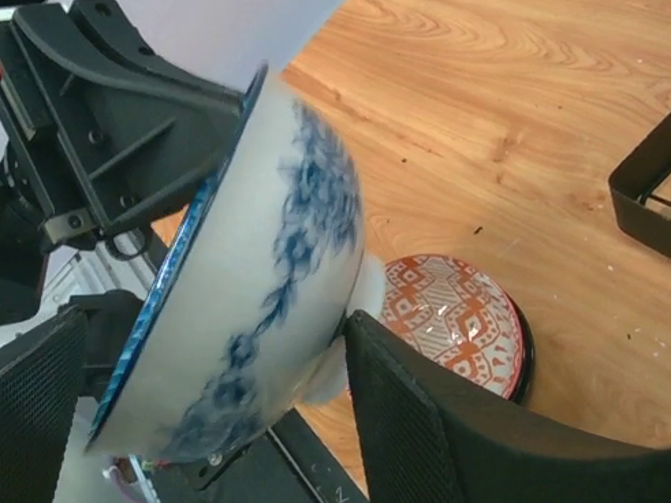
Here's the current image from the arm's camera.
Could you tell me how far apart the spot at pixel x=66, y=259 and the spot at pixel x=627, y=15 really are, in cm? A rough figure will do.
It's about 67 cm.
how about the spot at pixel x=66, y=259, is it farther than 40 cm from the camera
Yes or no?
Yes.
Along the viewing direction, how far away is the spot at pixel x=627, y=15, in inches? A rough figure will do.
Looks like 21 in.
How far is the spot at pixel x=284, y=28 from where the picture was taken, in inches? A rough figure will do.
Roughly 30 in.
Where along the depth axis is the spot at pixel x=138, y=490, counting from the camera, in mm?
Roughly 530 mm from the viewpoint.
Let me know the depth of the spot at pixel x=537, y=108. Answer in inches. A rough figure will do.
Depth: 21 in.
